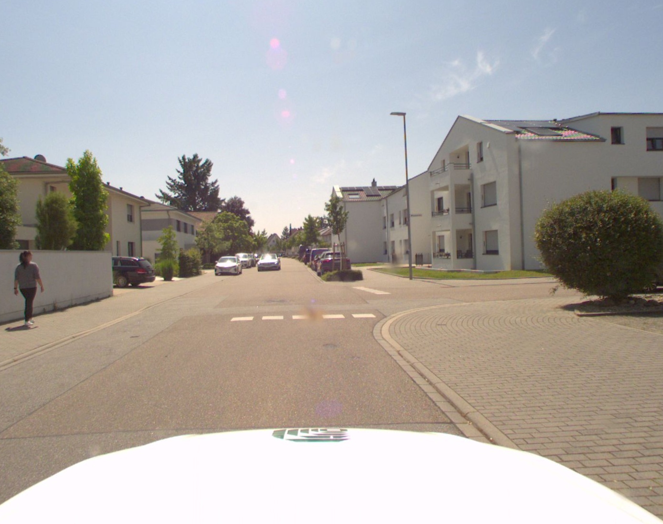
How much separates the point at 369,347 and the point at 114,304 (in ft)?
35.6

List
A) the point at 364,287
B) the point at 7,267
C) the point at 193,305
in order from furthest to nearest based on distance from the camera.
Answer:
the point at 364,287 → the point at 193,305 → the point at 7,267

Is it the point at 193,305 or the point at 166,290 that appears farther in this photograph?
the point at 166,290

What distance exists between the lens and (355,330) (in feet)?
29.4

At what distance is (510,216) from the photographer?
87.2 ft

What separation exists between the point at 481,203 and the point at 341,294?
56.7ft

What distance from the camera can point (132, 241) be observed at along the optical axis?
35.1m

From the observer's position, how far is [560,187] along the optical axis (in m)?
27.1

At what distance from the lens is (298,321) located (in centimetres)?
1009

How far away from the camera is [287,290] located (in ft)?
57.8

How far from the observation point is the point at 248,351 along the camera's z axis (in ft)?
23.2

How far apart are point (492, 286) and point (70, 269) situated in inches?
582

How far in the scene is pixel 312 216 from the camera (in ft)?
162

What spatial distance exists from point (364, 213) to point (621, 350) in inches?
1934

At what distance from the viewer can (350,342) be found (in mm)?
7818

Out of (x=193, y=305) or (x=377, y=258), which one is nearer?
(x=193, y=305)

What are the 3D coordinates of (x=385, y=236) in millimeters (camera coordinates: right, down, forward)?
(5975, -2836, 53366)

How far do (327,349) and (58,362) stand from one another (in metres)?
4.10

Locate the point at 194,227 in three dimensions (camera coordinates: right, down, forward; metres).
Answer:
(-18.43, -4.50, 60.56)

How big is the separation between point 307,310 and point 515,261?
18356 mm

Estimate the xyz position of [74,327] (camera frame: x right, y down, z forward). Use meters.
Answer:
(-5.88, 1.49, 10.27)

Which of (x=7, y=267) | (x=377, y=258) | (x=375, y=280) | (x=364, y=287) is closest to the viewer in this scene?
(x=7, y=267)
